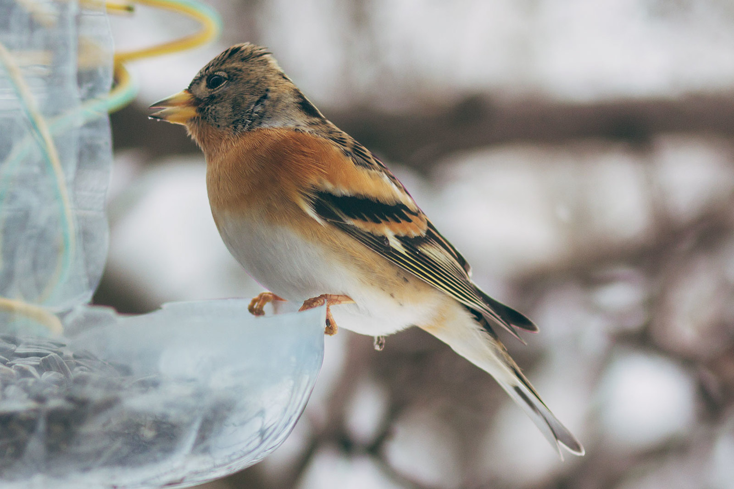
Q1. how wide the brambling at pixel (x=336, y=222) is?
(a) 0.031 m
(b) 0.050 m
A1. (b)

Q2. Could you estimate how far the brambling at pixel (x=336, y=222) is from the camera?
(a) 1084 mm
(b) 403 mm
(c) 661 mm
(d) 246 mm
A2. (d)

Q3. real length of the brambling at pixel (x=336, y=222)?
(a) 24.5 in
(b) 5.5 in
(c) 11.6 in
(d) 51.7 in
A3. (b)

